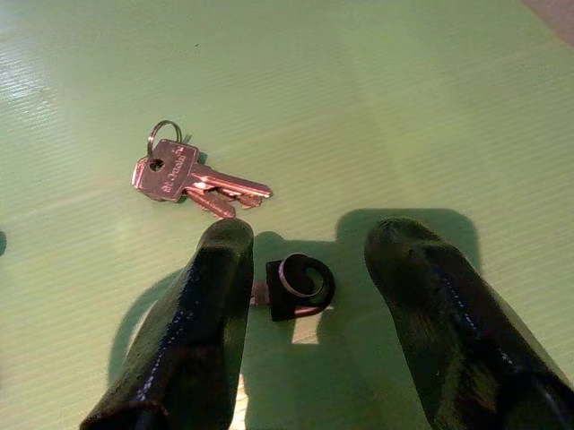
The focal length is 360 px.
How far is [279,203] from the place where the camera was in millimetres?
139

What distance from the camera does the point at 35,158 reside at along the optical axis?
151mm

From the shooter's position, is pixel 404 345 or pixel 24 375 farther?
pixel 24 375

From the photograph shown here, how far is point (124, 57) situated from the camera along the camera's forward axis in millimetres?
171

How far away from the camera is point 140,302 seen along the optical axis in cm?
12.4

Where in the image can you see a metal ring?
(301,282)

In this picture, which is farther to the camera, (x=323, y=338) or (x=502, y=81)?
(x=502, y=81)

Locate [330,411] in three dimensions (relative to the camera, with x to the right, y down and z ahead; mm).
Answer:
(13, 57, 103)

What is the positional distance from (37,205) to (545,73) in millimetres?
220

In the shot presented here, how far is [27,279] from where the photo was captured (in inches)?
5.07

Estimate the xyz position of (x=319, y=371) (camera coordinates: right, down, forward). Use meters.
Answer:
(0.010, 0.047, 0.109)

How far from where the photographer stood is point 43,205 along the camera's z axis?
14.1cm

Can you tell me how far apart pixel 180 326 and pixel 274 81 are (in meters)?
0.129

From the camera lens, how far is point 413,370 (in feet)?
0.275

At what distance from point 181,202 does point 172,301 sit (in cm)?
7.9

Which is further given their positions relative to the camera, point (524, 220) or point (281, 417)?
point (524, 220)

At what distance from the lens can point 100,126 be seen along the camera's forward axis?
0.513 feet

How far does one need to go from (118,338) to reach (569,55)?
216 mm
